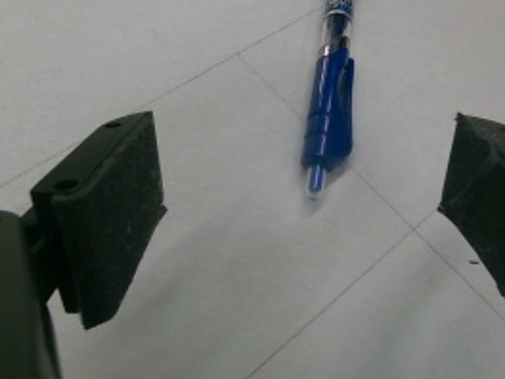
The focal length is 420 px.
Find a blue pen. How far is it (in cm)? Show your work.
Position in the image: (328, 138)
Opposite edges: (315, 72), (352, 76)
Size in the image = sqrt((352 - 315)^2 + (76 - 72)^2) = 37 px
True size ≈ 1.3 cm
Distance = focal length * true size / size in the image = 420 * 1.3 / 37 = 14.8 cm
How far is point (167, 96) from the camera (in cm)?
15.2
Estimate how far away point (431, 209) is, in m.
0.135
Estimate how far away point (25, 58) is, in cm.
15.7
